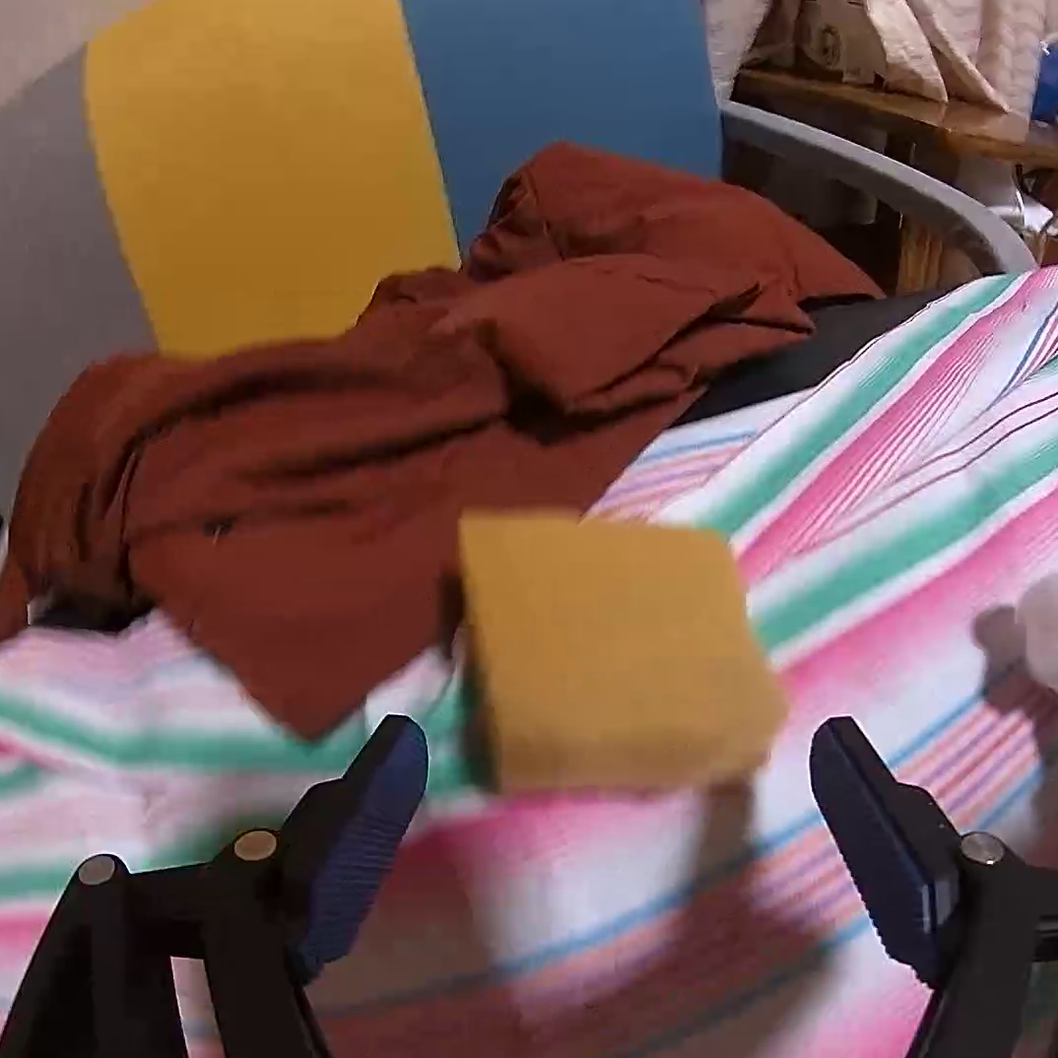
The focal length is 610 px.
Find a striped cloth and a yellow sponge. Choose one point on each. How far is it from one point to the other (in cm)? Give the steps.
Striped cloth: at (975, 479), depth ~ 19.7 cm
Yellow sponge: at (616, 651), depth ~ 12.0 cm
Difference across the image ~ 14.3 cm
Depth difference = 19.7 - 12.0 = 7.7 cm
Distance = sqrt(difference across the image**2 + depth difference**2) = sqrt(14.3**2 + 7.7**2) = 16.2 cm
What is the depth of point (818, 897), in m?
0.121
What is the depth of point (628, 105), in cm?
58.7
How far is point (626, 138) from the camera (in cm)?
61.1
